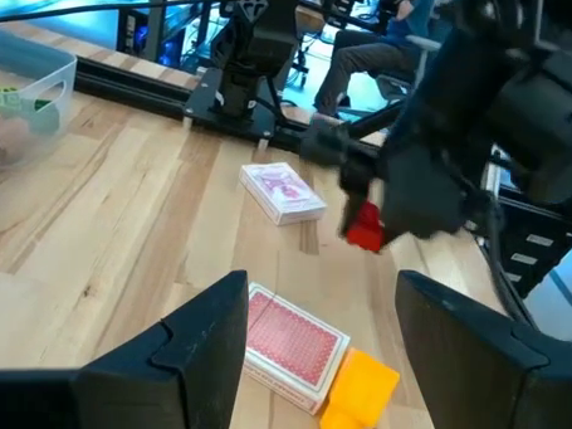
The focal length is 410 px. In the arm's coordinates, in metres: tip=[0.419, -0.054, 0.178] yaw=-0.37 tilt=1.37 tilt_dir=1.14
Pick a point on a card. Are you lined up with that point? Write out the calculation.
Card: at (292, 345)
Going straight down, the gripper lands: below the image
Gap right in the image: about 0.037 m
Gap up in the image: about 0.124 m
Image right, in the arm's axes = (cos(yaw), sin(yaw)) = (cos(-0.37), sin(-0.37)) = (0.932, -0.362)
Image up, in the arm's axes = (-sin(yaw), cos(yaw)) = (0.362, 0.932)
Move = gap right * image right + gap up * image up = 0.037 * (0.932, -0.362) + 0.124 * (0.362, 0.932) = (0.079, 0.102) m
New position = tip + move = (0.419, -0.054) + (0.079, 0.102) = (0.498, 0.048) m
Distance to move = sqrt(0.079^2 + 0.102^2) = 0.129 m
Lined up (within 0.02 m)? 0.129 >= 0.02, so no
